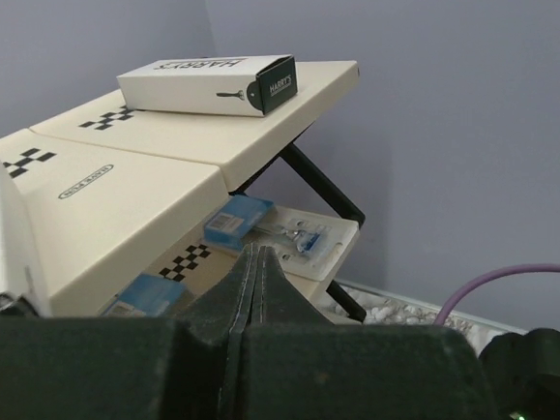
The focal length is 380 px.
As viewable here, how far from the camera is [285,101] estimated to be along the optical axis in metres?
0.316

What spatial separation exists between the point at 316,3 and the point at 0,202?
484 millimetres

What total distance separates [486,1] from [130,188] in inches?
17.67

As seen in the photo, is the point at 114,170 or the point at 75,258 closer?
the point at 75,258

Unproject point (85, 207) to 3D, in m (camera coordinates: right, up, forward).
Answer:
(-0.114, 0.001, 0.220)

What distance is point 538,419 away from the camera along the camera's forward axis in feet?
0.765

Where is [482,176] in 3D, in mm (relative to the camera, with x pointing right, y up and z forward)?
(291, 48, 544)

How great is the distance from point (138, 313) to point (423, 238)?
47.2 centimetres

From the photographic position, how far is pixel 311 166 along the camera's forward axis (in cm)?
51.6

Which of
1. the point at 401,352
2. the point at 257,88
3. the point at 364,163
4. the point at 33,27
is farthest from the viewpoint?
the point at 364,163

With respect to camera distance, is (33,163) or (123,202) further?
(33,163)

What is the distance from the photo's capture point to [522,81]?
458 millimetres

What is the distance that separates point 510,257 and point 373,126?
29.6cm

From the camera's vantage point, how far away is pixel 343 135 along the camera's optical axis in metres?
0.613

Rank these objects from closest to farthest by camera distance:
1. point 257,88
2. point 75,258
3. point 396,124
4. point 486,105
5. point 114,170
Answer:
point 75,258 < point 114,170 < point 257,88 < point 486,105 < point 396,124

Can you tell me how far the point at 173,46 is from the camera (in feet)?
1.810

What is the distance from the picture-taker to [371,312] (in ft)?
2.175

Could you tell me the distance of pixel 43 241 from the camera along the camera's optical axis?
0.195m

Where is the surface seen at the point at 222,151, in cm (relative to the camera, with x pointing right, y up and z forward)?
(-3.8, 3.9, 25.4)

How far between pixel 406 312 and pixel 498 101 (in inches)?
14.31

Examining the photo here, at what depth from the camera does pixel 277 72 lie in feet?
0.958

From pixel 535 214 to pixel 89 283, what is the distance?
0.580m
